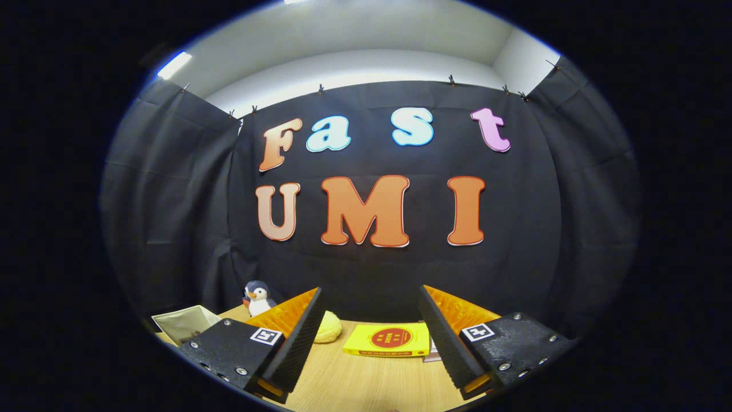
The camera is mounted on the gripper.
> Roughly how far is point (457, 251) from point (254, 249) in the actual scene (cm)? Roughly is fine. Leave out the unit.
107
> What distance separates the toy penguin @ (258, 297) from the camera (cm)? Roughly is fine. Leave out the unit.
57
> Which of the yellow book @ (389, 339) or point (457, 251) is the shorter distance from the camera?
yellow book @ (389, 339)
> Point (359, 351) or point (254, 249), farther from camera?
point (254, 249)
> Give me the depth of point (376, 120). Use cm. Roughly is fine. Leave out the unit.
81
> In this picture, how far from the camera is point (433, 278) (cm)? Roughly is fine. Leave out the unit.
69
